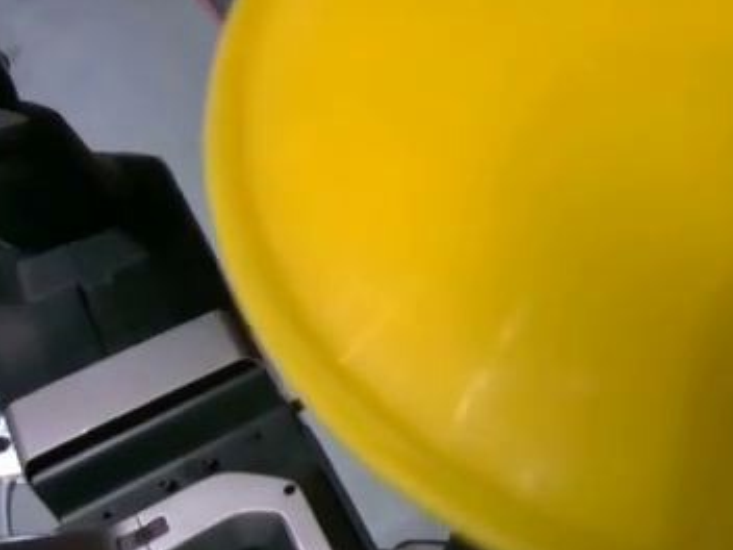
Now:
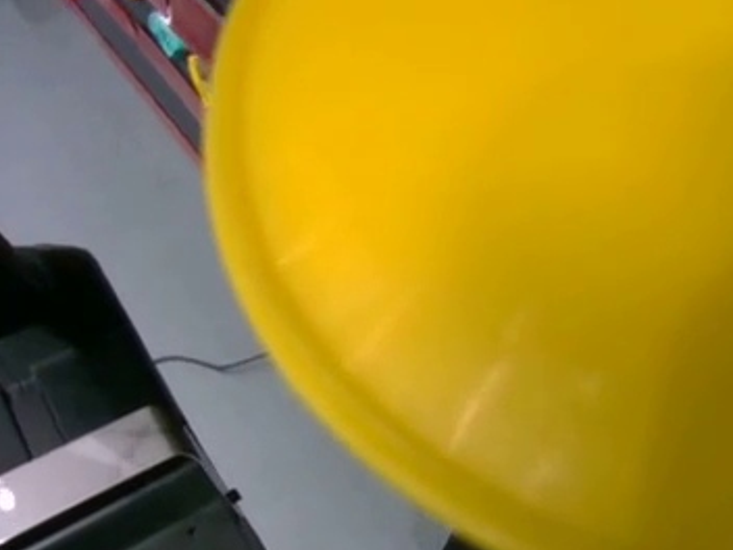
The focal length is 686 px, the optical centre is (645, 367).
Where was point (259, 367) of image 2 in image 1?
hidden
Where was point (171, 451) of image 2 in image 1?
[239, 354]
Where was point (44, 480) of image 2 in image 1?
[119, 377]
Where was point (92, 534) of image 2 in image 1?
[163, 432]
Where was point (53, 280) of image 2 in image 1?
[127, 186]
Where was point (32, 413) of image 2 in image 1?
[107, 312]
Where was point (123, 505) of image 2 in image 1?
[193, 406]
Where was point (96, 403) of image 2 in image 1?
[168, 304]
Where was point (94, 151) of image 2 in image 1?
[173, 89]
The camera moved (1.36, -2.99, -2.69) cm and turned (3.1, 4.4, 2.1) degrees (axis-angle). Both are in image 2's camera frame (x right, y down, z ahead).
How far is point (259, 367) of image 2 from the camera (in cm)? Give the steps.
In image 1: hidden, so can't triangulate
Estimated depth ≈ 140.5 cm
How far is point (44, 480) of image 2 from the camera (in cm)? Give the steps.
In image 1: (119, 377)
Lens distortion: small
With the camera's turn undone = (119, 377) rotated by (-3.1, -4.4, -2.1) degrees = (30, 438)
Parallax in y = 438 − 480 = -42 px
Pixels from centre = 438 − 367 = 71 px
Depth = (focal length × move down − pixels from centre × move ahead) ÷ parallax = (686 × (-2.99) − 71 × (-2.69)) ÷ (-42) = (-2051.14 − (-190.99)) ÷ (-42) = -1860.15 ÷ (-42) = 44.3 cm
